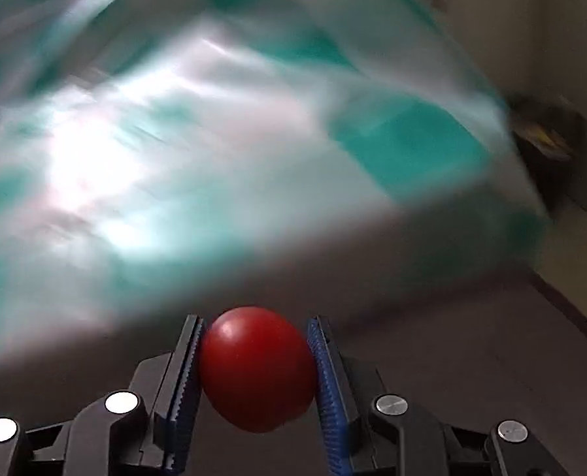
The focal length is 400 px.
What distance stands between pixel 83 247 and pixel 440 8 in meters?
0.926

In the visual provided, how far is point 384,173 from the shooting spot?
0.533 ft

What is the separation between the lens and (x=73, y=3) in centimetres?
42.0

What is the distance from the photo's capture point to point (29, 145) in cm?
25.7

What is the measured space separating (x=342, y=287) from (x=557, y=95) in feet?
3.891

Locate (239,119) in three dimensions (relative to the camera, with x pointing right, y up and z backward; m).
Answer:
(-0.028, 0.064, -0.209)

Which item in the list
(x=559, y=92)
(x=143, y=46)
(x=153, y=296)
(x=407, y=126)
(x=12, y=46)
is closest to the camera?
(x=153, y=296)

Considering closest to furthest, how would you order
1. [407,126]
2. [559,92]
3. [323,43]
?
[407,126], [323,43], [559,92]

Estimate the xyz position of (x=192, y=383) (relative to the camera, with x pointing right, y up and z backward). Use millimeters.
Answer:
(-26, -38, -98)

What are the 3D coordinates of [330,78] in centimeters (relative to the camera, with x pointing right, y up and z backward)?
(2.2, 9.0, -21.5)

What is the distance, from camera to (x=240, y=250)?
0.145 m

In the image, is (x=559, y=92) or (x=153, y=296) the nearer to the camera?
(x=153, y=296)

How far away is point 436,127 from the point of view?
177 mm

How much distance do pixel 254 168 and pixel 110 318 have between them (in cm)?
9.0

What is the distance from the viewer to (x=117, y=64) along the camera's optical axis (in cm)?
30.7

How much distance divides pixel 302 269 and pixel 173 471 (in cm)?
9.0

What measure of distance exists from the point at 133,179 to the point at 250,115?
7.1cm

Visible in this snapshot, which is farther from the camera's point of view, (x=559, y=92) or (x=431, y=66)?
(x=559, y=92)

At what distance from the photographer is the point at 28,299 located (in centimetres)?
13.9

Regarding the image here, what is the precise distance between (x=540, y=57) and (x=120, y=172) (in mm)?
1221

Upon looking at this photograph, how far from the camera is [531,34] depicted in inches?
35.36

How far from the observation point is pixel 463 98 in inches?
7.94

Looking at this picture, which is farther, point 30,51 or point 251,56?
point 30,51
